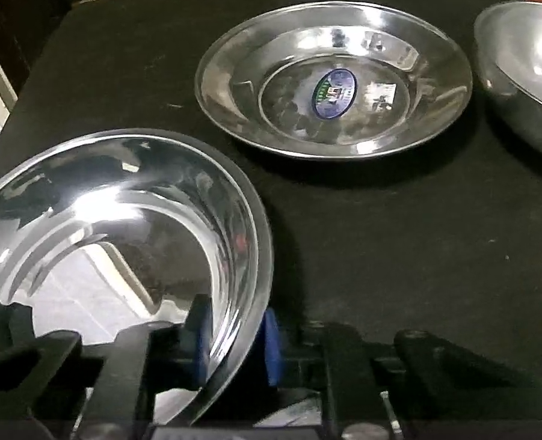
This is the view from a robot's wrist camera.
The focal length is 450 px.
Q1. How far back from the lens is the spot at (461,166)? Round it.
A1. 22 centimeters

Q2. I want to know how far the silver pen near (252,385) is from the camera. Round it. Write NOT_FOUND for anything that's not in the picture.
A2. NOT_FOUND

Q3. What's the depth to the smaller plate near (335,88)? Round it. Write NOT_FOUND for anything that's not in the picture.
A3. 26 centimeters

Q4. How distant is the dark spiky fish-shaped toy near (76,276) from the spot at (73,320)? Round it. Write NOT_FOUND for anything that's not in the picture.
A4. NOT_FOUND

